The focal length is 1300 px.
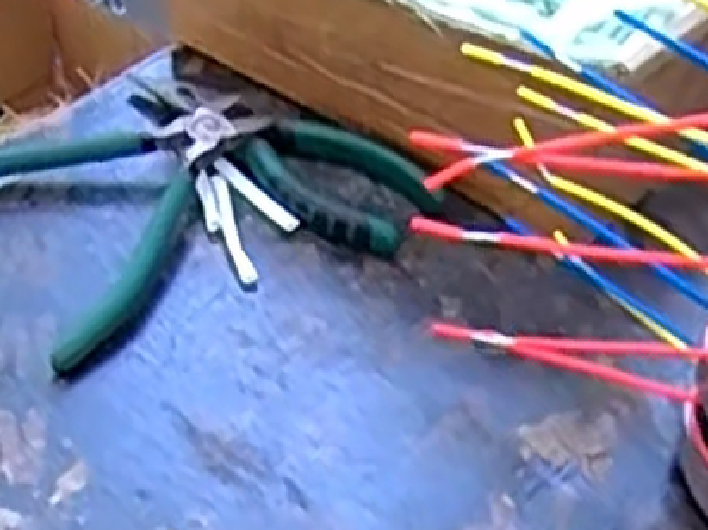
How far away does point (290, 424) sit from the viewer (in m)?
0.454

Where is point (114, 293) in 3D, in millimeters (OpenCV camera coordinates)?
(-89, 11, 483)

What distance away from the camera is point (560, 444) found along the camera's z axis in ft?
1.489

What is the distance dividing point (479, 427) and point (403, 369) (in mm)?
37

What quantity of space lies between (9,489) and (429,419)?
0.145 metres

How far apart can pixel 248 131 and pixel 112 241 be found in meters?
0.075

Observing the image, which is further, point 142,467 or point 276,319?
point 276,319

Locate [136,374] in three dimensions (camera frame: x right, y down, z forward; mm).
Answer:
(-78, 39, 465)

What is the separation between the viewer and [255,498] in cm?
43.0

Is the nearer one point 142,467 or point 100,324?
point 142,467

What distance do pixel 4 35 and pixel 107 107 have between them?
0.620 m

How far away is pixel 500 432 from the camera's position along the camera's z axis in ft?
1.498

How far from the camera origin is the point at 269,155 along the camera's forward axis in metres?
0.538

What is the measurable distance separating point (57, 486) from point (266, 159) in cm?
16.9

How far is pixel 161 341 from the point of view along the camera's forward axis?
1.566ft

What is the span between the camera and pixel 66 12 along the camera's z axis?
1173 mm

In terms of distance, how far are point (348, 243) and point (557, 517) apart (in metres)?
0.141

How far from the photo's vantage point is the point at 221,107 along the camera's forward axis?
1.796 ft

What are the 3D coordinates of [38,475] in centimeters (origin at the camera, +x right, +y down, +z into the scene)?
(-10.4, 6.9, 43.1)

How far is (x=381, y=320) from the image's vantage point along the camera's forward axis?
1.617 feet
